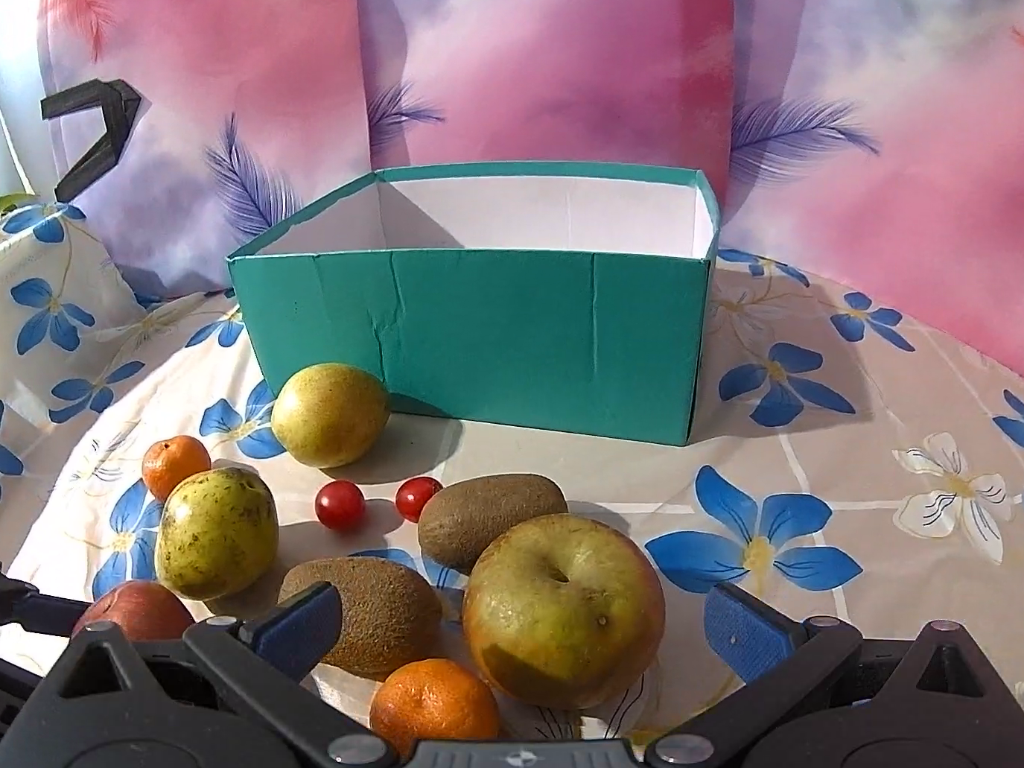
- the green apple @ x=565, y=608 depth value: 164 millimetres.
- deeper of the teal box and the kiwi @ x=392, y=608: The teal box.
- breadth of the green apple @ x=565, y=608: 67 millimetres.
